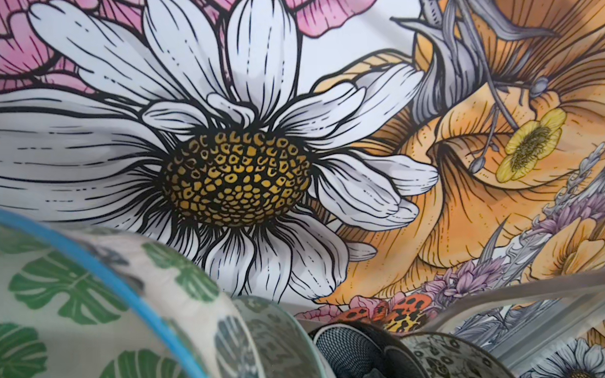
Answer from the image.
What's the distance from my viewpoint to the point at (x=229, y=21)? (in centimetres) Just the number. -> 17.7
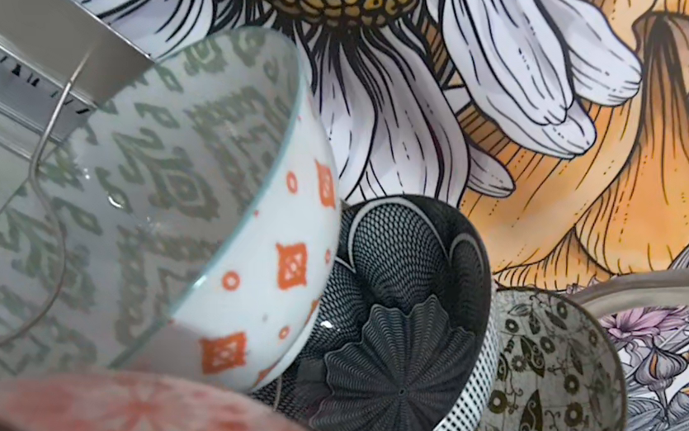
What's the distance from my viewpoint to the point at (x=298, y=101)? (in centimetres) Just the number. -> 13.2
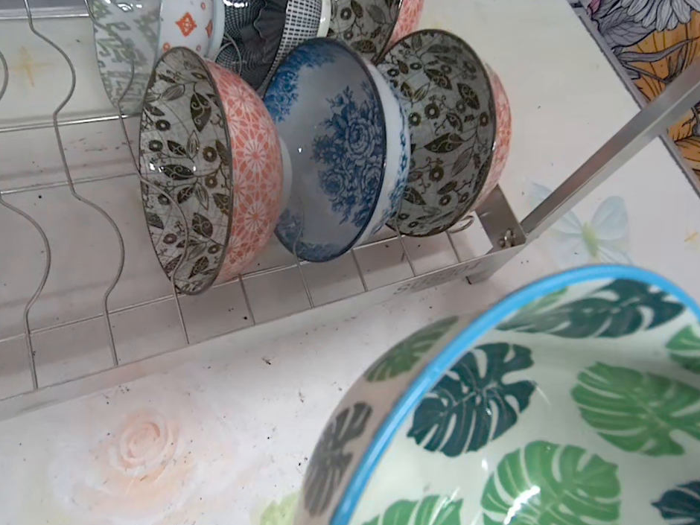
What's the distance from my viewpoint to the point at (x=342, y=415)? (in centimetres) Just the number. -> 9.3
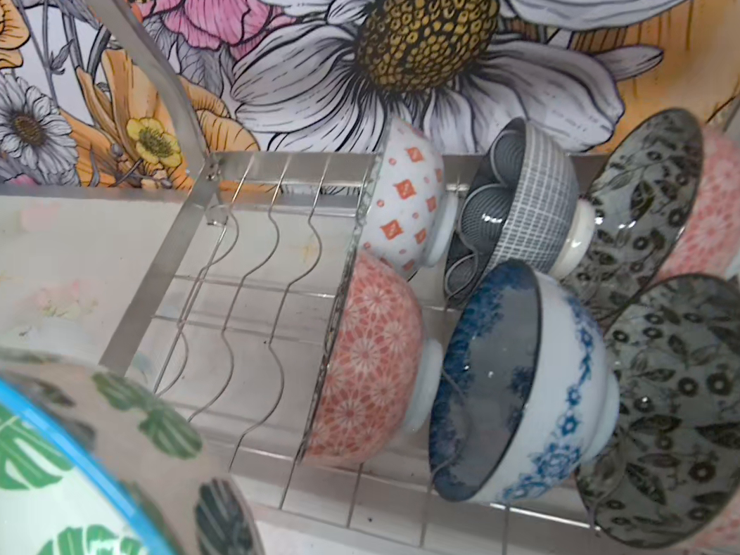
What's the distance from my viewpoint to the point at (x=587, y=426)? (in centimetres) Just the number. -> 21.0
